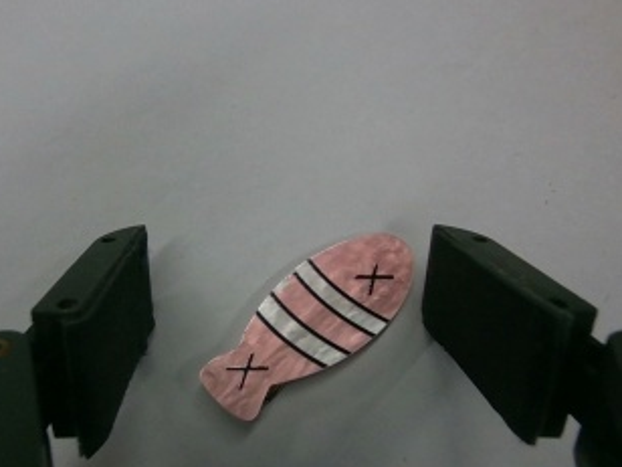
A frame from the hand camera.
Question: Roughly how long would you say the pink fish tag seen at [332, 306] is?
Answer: Roughly 5.9 cm.

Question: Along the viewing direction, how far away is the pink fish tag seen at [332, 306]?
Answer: Roughly 10.3 cm.

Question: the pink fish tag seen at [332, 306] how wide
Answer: Roughly 2.2 cm.

